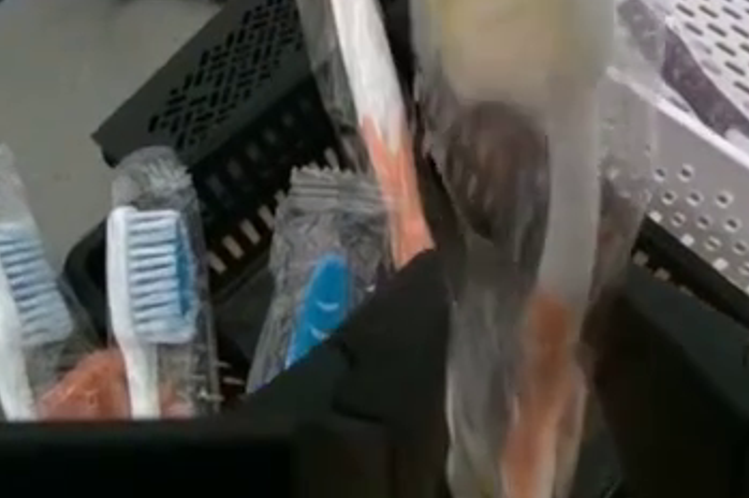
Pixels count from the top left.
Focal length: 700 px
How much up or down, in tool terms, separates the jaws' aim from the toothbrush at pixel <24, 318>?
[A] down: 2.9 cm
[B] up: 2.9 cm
A
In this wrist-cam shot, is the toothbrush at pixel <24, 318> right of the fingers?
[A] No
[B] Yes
A
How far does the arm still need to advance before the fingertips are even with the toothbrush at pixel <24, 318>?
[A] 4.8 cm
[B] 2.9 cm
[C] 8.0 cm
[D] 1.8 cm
B
